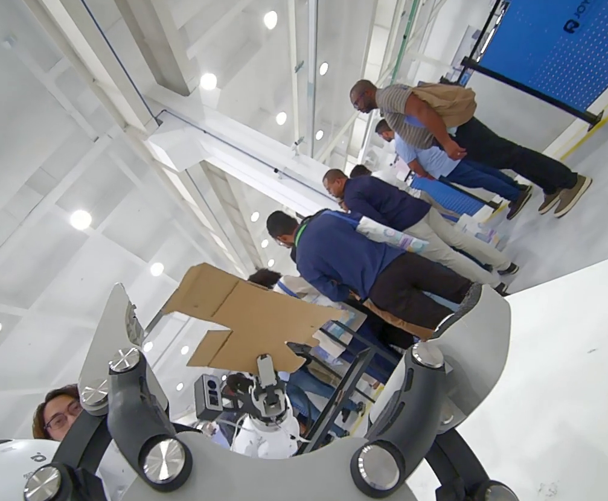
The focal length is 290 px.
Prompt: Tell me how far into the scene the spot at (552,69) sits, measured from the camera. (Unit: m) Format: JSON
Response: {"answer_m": 2.35}

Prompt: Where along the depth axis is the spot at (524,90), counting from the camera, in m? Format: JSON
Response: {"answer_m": 2.58}

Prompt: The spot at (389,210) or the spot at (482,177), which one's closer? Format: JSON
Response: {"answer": "spot at (389,210)"}

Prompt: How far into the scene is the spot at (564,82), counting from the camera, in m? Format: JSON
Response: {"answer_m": 2.37}

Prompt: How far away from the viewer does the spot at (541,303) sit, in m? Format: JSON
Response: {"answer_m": 0.48}

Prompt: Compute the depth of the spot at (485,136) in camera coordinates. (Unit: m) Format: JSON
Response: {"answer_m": 2.25}

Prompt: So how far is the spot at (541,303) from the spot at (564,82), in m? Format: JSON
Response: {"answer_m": 2.98}

